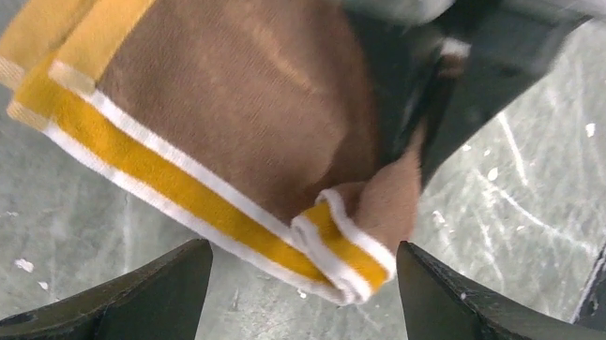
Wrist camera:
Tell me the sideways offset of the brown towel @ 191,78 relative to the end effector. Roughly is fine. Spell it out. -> Two inches to the left.
